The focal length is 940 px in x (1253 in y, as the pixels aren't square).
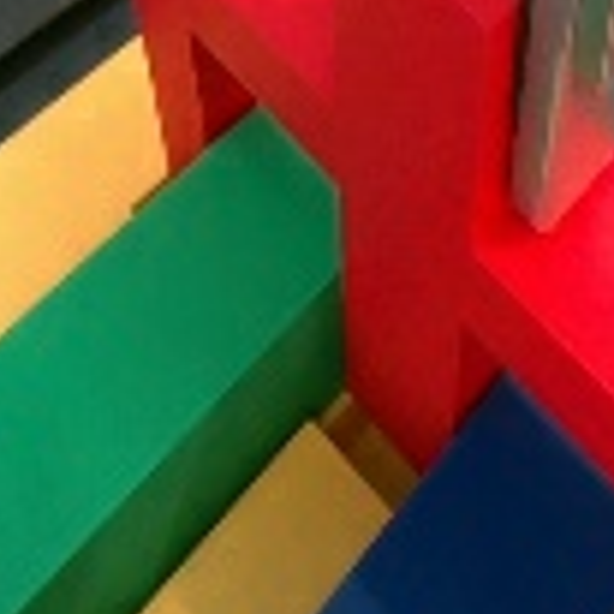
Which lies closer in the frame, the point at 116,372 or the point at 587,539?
the point at 587,539

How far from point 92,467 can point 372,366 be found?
0.191 feet

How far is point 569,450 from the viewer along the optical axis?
0.166m

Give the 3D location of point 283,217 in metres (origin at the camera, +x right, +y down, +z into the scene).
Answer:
(-0.005, -0.014, 0.193)

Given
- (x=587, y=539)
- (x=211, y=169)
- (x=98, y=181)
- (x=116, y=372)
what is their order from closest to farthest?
(x=587, y=539)
(x=116, y=372)
(x=211, y=169)
(x=98, y=181)

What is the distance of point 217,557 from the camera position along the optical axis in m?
0.190

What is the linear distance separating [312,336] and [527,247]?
6.2 centimetres

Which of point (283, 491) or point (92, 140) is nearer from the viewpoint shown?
point (283, 491)

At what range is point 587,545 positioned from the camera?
0.157 meters

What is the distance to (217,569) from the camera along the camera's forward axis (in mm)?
189

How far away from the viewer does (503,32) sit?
0.116m

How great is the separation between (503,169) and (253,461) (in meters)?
0.086

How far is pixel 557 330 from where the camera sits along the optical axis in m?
0.134

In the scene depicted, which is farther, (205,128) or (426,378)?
(205,128)

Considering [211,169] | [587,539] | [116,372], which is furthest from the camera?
[211,169]

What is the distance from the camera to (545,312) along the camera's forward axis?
0.443 ft

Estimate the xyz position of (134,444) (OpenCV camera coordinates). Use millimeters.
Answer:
(-30, 18, 172)

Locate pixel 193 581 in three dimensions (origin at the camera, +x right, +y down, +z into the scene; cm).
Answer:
(-2.2, 4.0, 18.8)

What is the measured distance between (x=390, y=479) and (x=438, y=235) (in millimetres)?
82

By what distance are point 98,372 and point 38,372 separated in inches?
0.43

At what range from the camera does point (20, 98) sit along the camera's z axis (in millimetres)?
328

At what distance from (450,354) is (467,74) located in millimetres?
52

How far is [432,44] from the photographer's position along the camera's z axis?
124mm
